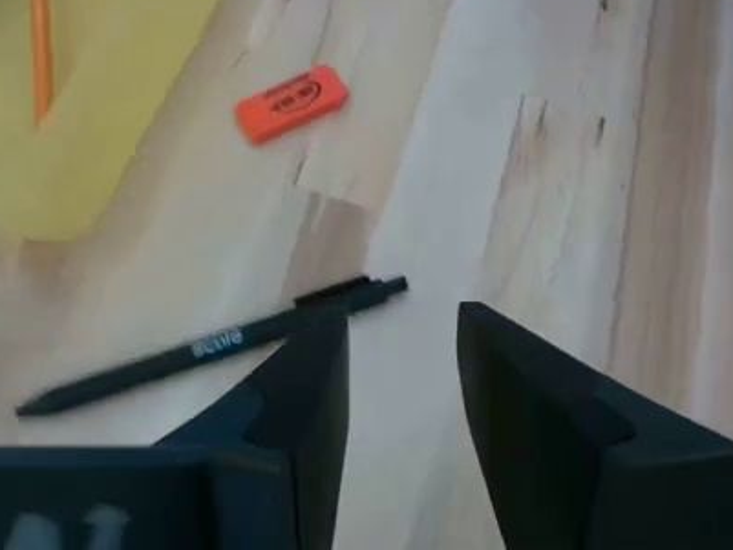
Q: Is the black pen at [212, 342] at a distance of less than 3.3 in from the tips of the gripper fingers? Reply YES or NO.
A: NO
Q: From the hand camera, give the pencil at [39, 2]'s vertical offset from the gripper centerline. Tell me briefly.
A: 2.4 in up in the wrist view.
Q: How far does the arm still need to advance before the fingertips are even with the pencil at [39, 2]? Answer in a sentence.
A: That'd be 7.2 in.
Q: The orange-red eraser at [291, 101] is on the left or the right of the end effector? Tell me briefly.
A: Left!
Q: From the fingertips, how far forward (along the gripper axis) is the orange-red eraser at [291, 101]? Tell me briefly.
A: Roughly 6.6 in ahead of the tips.
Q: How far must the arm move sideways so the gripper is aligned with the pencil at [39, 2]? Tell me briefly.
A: About 5.8 in to the left.
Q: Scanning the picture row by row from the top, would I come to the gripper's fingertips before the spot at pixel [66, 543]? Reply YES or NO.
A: YES.
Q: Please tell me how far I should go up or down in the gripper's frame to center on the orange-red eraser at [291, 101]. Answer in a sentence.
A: Offset is 0.7 in up.
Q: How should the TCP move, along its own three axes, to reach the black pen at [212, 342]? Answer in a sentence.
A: Move 2.3 in to the left, 2.2 in down and 3.5 in forward.
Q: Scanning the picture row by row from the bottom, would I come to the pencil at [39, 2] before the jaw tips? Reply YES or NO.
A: NO.
